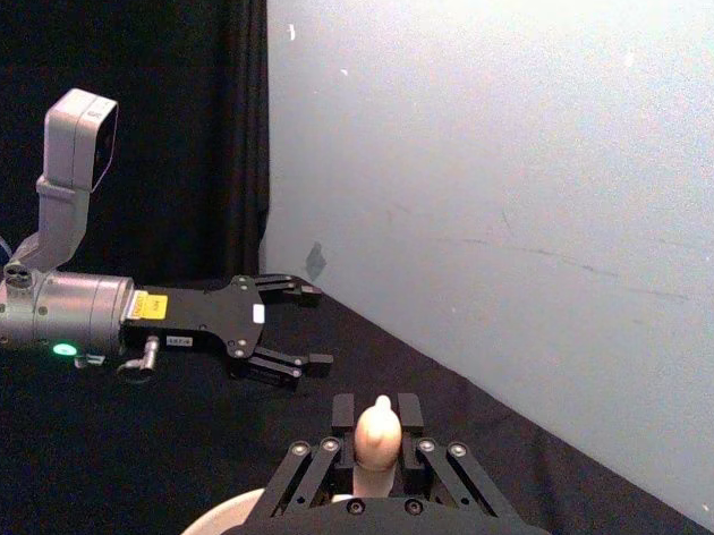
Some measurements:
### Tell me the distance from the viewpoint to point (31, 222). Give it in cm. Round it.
78

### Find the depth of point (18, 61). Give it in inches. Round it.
28

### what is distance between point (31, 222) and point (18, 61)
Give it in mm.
263

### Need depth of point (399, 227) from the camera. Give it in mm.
630

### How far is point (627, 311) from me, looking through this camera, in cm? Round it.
40

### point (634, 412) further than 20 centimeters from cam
Yes

